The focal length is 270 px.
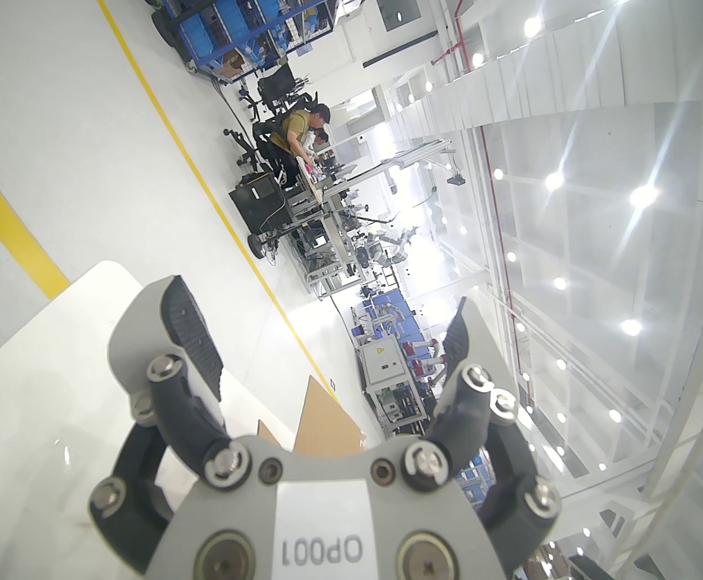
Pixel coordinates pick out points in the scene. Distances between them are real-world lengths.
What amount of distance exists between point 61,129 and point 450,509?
5.983 ft

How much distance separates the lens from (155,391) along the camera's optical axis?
0.275 feet

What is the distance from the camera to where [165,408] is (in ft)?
0.27

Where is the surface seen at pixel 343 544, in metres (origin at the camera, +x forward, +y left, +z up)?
(0.062, 0.002, -0.060)

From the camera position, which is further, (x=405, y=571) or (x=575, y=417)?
(x=575, y=417)

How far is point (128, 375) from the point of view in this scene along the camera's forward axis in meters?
0.09

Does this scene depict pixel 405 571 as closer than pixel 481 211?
Yes

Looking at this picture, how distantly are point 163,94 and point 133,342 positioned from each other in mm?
2946

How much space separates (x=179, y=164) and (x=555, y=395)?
8.40 meters

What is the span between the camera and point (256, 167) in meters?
3.27

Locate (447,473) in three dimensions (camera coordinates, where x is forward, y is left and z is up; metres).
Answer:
(0.076, -0.027, -0.052)

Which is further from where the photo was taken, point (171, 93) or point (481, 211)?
point (481, 211)

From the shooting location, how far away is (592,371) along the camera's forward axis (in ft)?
16.37

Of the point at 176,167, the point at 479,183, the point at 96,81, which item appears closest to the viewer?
the point at 96,81

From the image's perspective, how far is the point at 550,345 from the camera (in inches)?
230.74

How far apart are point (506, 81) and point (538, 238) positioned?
10.091ft

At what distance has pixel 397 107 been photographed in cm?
651.2

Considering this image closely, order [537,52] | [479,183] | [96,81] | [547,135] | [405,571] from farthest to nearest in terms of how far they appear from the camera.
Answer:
[479,183] → [547,135] → [537,52] → [96,81] → [405,571]

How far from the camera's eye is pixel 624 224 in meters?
3.59

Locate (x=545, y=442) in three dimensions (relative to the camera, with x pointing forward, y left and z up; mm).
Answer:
(6835, -4901, -3867)

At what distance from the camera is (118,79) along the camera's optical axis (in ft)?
4.93

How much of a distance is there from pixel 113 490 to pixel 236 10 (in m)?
3.85

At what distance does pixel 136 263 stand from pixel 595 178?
17.408 feet
